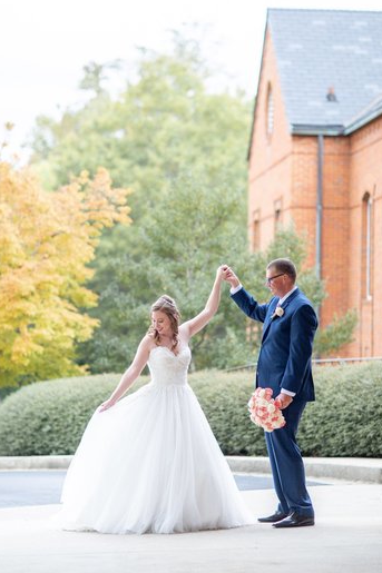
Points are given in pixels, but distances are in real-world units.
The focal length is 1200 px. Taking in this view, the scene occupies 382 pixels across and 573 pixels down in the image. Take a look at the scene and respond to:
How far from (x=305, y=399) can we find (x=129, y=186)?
4015cm

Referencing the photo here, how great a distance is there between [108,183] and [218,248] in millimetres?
3099

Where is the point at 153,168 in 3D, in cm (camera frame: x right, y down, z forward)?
(-163, -507, 5161)

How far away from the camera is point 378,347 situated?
28.3 meters

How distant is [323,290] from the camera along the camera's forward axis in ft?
90.0

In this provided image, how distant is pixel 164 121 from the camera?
180 ft

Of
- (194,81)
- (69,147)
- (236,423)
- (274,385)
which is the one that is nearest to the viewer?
(274,385)

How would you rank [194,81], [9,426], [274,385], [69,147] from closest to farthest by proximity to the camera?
[274,385], [9,426], [69,147], [194,81]

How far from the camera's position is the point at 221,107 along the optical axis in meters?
58.2

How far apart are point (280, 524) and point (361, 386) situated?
6.73 metres

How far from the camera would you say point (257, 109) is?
3682 centimetres

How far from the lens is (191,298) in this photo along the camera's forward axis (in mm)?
27220

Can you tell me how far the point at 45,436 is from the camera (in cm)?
2064

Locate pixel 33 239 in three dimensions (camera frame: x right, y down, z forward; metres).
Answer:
(-3.28, -0.98, 25.07)

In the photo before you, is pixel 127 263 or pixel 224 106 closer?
pixel 127 263

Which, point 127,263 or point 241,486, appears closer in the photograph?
point 241,486

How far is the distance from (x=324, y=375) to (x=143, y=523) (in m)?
8.07

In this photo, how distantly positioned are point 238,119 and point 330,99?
87.4 feet

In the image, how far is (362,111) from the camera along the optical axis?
30.7m

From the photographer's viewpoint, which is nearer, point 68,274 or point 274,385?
point 274,385

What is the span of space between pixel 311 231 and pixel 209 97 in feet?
92.6

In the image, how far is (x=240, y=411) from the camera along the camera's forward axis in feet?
56.2

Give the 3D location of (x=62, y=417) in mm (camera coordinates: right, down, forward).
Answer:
(-2183, 2239, 20488)
